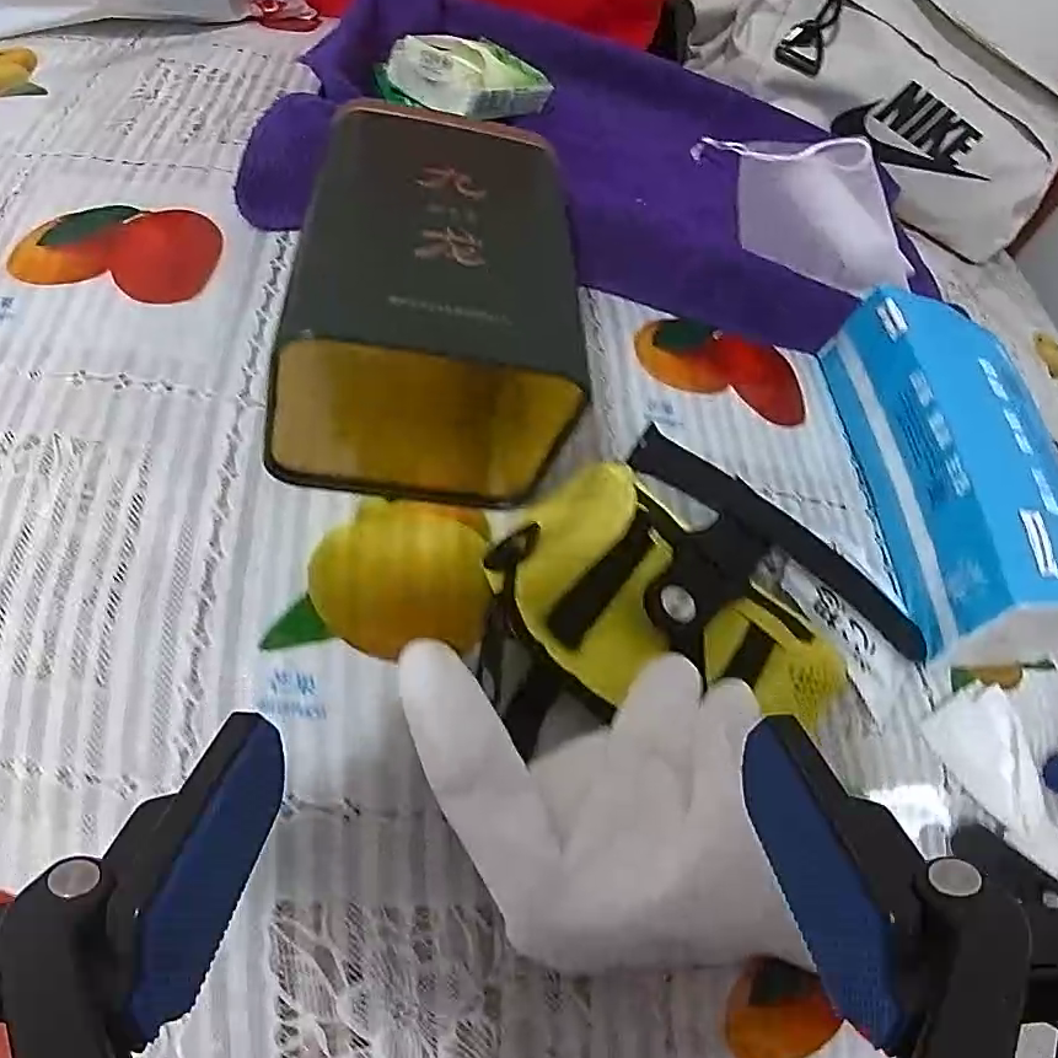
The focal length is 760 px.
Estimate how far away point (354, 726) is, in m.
0.181
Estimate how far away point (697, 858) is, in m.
0.142
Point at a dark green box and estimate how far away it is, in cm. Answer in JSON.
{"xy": [427, 348], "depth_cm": 17.1}
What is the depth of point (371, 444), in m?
0.199
